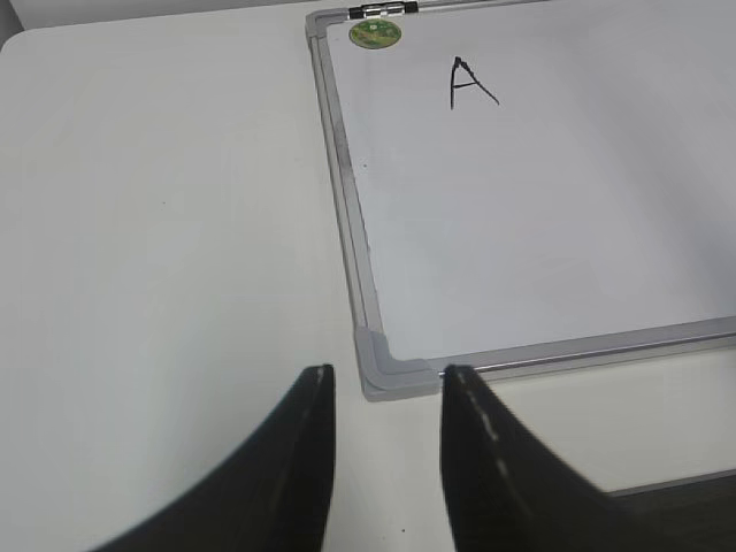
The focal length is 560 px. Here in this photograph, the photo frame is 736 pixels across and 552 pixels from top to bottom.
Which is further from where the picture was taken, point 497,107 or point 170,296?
point 497,107

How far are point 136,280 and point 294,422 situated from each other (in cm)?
36.6

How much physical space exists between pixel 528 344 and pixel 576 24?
0.40 meters

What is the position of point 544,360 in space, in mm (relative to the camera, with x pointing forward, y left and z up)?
(370, -115, -67)

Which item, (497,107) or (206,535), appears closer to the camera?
(206,535)

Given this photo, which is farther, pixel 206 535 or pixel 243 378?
pixel 243 378

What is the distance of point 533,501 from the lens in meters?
0.07

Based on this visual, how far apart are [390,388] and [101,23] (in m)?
0.53

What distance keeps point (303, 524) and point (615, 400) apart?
0.33m

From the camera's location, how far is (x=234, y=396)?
1.199 ft

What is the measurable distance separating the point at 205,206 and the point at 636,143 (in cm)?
37.4

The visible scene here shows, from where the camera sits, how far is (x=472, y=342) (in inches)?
15.04

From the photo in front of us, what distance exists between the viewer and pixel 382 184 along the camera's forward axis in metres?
0.47

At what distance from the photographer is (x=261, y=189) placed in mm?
475

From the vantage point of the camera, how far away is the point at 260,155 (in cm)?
49.9

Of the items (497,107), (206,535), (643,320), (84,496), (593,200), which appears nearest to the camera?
(206,535)

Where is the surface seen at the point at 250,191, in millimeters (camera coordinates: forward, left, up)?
(474, 99, 55)

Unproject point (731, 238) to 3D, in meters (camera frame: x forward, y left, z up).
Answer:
(0.434, -0.277, 0.014)

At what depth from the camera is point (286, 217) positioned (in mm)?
456

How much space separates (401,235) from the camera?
439 mm

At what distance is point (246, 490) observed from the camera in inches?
2.91

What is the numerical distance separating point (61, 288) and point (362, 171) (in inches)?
9.75

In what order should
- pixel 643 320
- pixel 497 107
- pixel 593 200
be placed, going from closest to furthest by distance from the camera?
pixel 643 320, pixel 593 200, pixel 497 107
